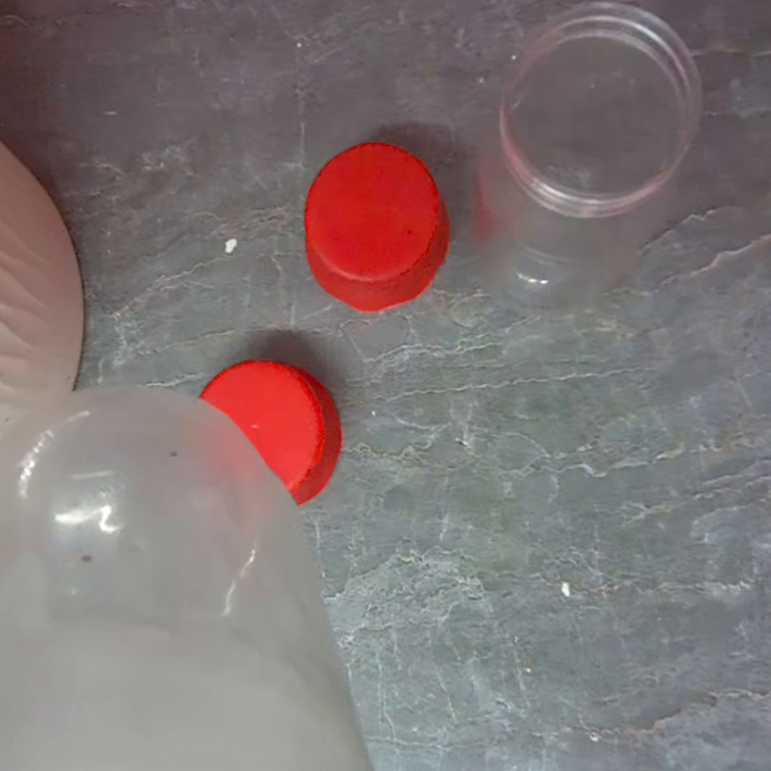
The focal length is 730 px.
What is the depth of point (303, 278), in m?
0.376
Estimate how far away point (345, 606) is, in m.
0.361
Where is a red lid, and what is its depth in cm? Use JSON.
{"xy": [371, 214], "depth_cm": 34.3}
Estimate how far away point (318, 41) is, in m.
0.384
